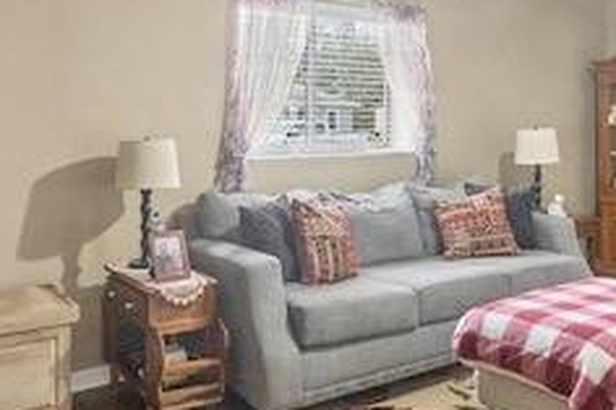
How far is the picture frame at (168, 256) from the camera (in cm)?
316.2
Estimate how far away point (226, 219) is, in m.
3.637
